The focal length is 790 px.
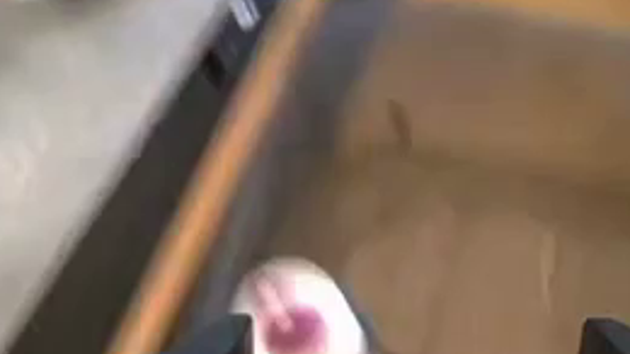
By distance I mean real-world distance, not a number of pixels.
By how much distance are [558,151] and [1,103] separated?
124.5 centimetres

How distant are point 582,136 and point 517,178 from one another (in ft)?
0.096

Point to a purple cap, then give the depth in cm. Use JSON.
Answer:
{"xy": [304, 333], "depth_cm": 17.2}

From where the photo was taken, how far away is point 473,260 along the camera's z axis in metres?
0.275

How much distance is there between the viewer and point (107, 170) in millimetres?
1279

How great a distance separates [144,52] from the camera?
1.363 metres

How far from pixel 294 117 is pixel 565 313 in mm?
119

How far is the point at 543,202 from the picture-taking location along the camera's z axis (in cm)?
28.0

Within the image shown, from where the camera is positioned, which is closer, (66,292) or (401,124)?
(401,124)

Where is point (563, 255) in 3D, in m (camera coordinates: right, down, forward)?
(0.087, 0.028, 0.271)

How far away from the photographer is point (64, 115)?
1332 millimetres

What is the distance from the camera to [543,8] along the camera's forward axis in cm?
31.0

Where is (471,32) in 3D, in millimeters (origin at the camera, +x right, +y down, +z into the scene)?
(61, -56, 306)

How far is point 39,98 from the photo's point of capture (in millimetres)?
1352

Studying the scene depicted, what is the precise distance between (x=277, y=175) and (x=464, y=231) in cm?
7.0

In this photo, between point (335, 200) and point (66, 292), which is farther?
point (66, 292)

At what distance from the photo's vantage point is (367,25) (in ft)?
1.000

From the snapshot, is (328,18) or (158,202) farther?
(158,202)
